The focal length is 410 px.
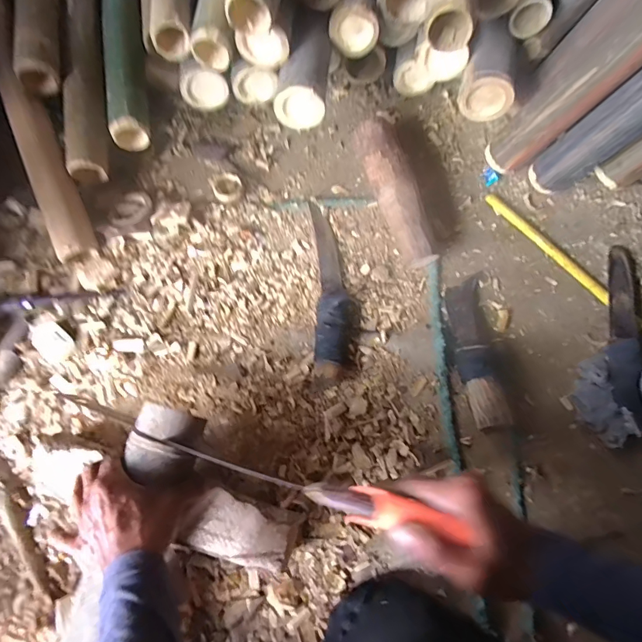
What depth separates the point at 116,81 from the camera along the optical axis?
0.611m

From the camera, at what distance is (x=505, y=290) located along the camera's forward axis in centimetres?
63.2

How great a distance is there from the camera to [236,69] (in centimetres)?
61.7

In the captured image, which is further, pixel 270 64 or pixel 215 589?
pixel 270 64

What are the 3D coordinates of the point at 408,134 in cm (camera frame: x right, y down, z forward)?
(15.1, -32.2, 71.7)

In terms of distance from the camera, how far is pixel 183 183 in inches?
27.35

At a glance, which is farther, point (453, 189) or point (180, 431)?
point (453, 189)

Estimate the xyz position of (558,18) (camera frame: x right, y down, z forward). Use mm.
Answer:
(341, -434, 595)

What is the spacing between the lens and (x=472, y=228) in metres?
0.661

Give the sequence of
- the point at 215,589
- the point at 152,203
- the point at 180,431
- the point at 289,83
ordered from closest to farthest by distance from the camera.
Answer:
the point at 180,431
the point at 215,589
the point at 289,83
the point at 152,203

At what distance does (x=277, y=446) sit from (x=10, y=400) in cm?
37.5

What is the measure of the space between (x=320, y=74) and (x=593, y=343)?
0.549m

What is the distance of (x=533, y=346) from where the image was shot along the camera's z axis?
60.4 cm

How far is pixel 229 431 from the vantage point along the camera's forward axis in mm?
565

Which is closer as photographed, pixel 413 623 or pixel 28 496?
pixel 413 623

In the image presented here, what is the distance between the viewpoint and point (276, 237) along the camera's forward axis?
663mm

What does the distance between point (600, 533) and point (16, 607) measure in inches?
28.64

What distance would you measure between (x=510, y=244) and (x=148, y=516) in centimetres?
61.1

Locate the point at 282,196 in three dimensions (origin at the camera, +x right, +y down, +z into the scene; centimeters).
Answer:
(-6.3, -20.7, 68.8)

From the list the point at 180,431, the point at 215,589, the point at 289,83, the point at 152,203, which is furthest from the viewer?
the point at 152,203

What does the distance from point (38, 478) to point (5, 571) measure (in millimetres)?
123

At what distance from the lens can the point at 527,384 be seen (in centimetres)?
58.8

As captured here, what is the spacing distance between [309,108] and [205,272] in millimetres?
285
